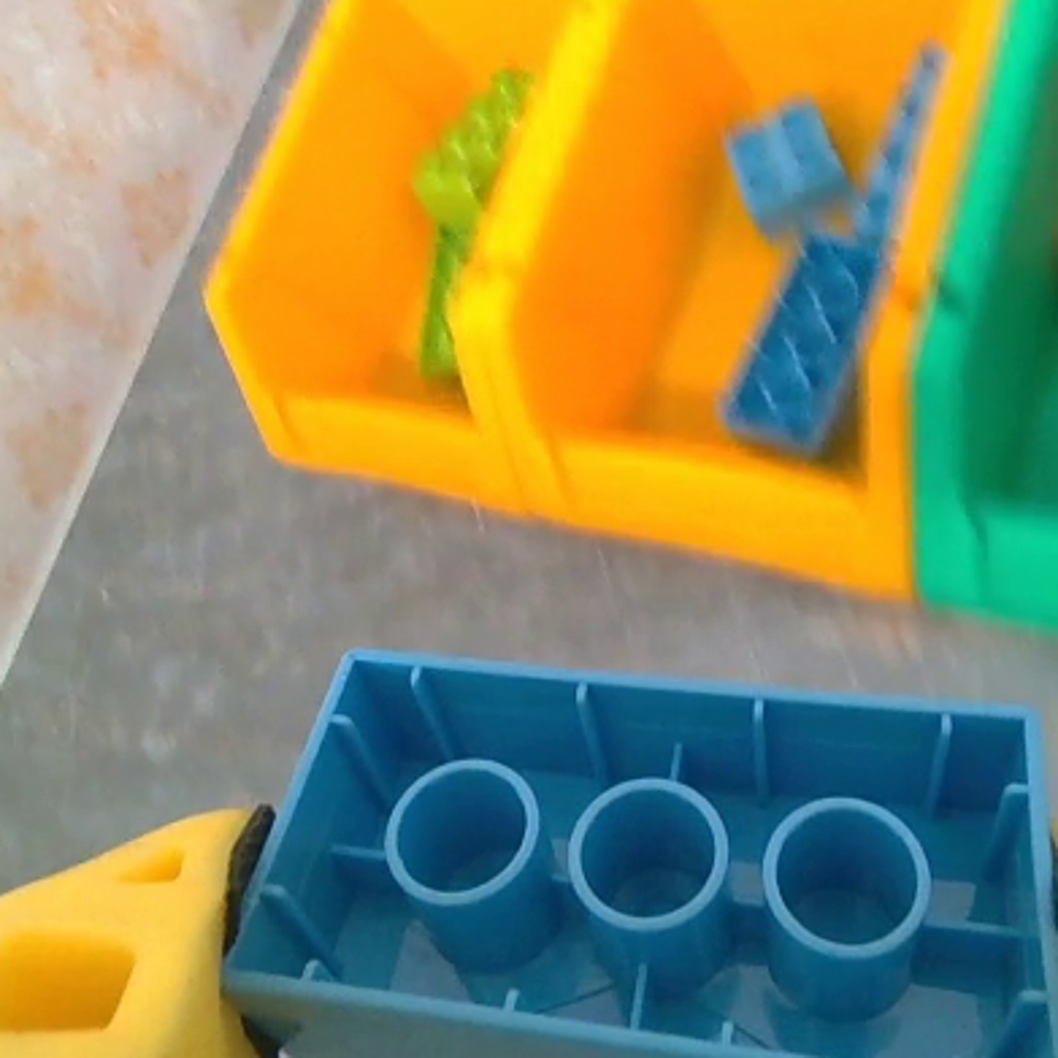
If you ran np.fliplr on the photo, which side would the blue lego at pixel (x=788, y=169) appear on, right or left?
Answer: Left
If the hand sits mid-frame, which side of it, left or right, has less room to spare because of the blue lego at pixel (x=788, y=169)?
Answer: Right
